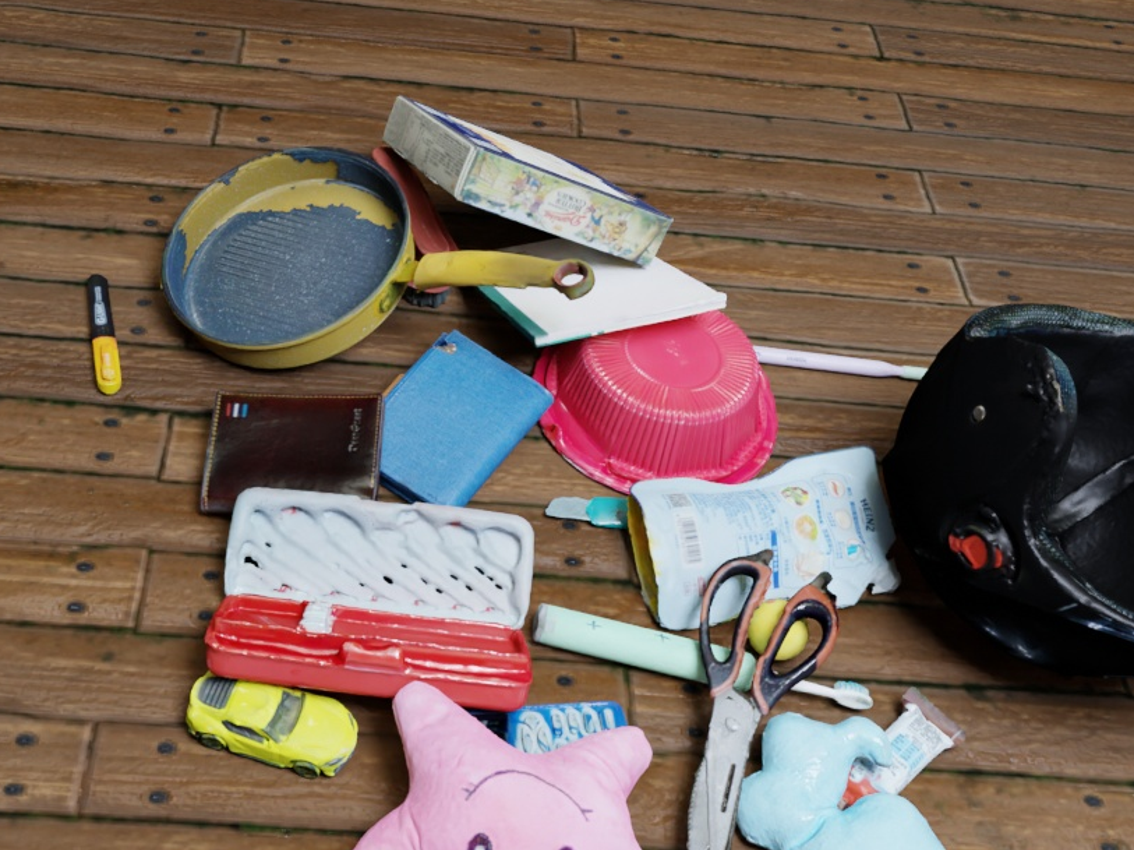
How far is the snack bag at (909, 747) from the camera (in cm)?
80.2
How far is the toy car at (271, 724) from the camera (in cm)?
77.4
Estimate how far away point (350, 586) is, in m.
0.780
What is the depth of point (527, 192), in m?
0.994
